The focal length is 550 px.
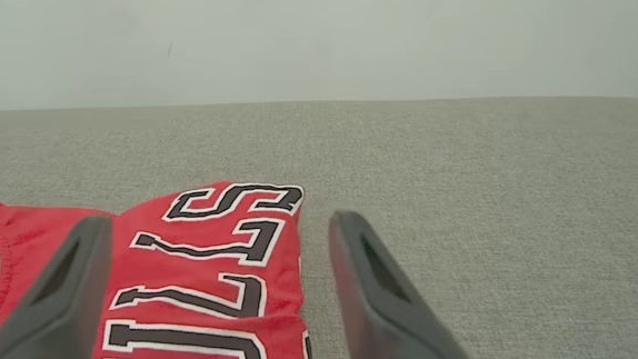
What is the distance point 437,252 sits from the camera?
0.941 ft

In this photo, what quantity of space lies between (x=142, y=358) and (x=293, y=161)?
0.203m

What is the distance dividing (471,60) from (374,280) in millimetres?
602

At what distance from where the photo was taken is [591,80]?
66.8 centimetres

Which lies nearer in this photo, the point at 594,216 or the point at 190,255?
the point at 190,255

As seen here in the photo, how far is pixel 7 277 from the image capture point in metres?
0.220

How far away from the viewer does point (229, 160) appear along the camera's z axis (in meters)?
0.367

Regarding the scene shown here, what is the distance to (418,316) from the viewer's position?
84mm

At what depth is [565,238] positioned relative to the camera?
303 mm

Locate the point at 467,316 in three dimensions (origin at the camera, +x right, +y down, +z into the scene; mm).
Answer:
(65, 61, 251)

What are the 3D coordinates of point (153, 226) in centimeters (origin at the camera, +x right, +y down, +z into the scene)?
(-7.9, 2.2, 24.8)

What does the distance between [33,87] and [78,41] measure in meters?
0.090

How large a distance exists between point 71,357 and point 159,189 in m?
0.262

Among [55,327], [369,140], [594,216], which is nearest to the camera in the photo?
[55,327]

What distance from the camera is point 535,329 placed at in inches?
9.73

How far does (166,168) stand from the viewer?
0.358 m

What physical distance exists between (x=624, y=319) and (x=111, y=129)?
35.7cm

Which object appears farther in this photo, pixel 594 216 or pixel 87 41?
pixel 87 41

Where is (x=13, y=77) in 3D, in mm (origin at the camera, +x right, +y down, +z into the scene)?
(-382, -131, 639)

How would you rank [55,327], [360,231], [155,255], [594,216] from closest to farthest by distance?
[55,327] < [360,231] < [155,255] < [594,216]

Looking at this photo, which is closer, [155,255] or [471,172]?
[155,255]

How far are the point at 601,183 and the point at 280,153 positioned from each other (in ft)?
0.657

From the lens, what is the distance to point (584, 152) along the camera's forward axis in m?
0.397
